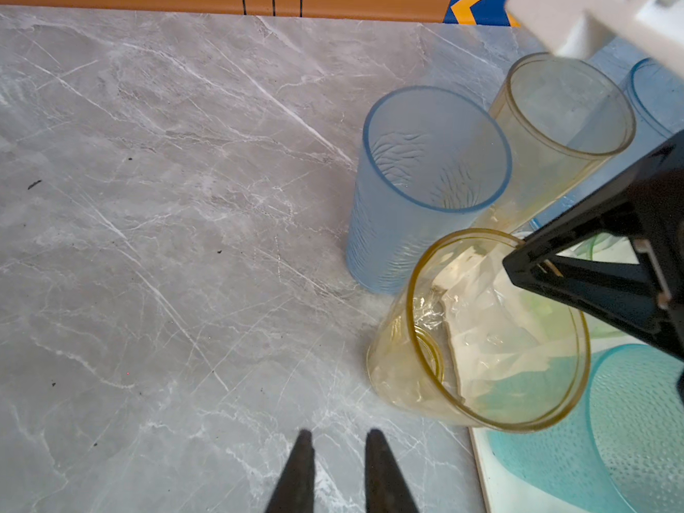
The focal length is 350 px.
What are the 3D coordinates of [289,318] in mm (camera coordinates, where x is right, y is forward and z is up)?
(-43, 284, -47)

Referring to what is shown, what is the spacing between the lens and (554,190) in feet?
0.76

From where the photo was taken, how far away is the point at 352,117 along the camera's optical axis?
1.243 ft

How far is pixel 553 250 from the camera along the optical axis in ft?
0.48

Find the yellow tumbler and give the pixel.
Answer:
(491, 334)

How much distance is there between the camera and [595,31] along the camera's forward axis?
93mm

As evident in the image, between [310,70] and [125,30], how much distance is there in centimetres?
21.3

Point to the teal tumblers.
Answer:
(662, 432)

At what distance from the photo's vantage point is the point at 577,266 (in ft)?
0.52

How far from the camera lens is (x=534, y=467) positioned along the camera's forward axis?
207mm

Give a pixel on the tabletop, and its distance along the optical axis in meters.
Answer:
(73, 269), 0.278 meters

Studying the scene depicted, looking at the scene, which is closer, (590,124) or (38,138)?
(590,124)

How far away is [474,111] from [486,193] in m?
0.05

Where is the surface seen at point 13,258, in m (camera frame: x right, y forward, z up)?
(-0.261, 0.276, -0.002)

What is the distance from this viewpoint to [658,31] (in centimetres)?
7.7

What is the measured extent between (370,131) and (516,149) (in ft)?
0.32

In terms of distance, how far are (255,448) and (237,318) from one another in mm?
89

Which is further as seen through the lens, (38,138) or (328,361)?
(38,138)

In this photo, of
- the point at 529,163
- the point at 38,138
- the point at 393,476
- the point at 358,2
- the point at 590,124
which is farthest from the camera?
the point at 358,2

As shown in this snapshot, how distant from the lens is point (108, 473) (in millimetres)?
229
